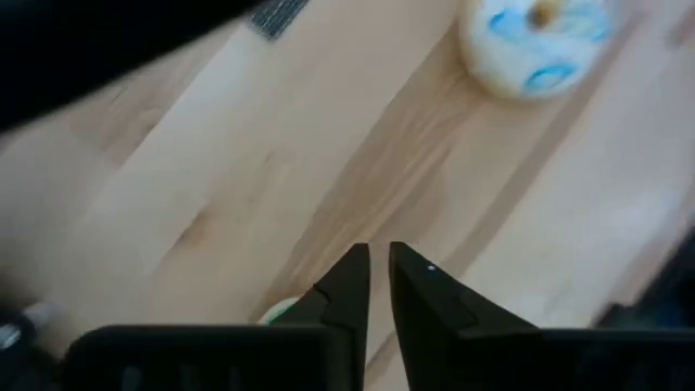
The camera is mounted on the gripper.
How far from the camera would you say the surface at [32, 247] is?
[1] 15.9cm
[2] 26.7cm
[1] 15.9cm
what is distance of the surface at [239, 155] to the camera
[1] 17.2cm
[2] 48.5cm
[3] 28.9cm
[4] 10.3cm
[1] 17.2cm
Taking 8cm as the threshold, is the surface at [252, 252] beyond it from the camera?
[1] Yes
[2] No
[1] Yes
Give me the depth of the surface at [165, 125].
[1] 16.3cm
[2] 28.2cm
[1] 16.3cm
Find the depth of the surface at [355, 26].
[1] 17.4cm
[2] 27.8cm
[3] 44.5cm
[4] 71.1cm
[1] 17.4cm
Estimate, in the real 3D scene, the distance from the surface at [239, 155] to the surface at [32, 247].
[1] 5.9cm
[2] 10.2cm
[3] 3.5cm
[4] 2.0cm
[2] 10.2cm
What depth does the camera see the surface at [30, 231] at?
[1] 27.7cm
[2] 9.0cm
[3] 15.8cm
[3] 15.8cm
